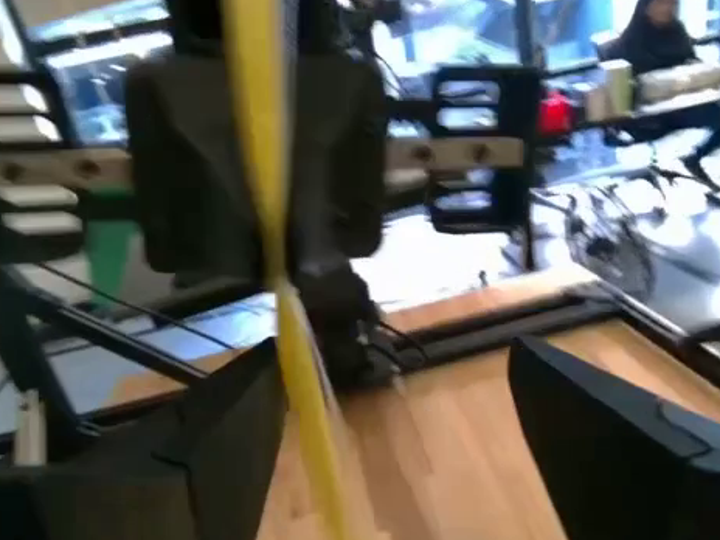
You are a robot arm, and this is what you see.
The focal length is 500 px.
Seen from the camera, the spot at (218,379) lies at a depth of 8.3cm.
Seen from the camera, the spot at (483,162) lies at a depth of 16.6cm.
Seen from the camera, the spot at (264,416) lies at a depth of 8.7cm.
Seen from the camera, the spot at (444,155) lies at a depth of 16.6cm.
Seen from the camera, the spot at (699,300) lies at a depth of 227.0cm.
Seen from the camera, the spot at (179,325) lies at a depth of 89.9cm.
